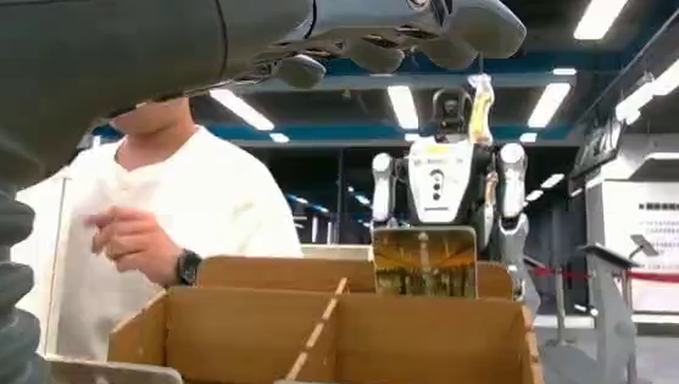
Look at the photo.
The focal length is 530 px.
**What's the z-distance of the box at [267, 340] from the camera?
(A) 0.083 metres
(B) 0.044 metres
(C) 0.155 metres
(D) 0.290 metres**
D

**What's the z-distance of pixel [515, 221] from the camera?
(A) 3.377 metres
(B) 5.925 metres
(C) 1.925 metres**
C

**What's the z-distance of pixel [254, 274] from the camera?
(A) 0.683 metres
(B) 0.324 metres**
B

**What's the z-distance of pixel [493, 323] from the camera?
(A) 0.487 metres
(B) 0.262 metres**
B

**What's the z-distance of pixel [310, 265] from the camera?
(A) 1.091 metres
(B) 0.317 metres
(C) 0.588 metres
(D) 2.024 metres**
B

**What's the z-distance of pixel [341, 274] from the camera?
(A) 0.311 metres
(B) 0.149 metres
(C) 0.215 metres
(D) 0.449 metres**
A

